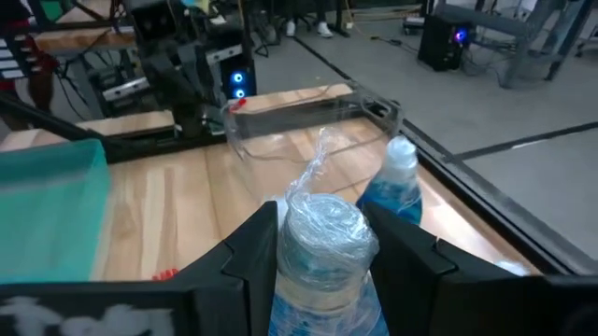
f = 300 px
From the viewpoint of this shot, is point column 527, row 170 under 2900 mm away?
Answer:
Yes
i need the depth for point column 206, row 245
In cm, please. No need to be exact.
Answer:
39
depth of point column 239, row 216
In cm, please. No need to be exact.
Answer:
43
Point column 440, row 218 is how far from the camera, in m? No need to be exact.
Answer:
0.42
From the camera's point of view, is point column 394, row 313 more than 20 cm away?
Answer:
No
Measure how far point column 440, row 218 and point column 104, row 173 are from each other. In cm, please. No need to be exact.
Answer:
50
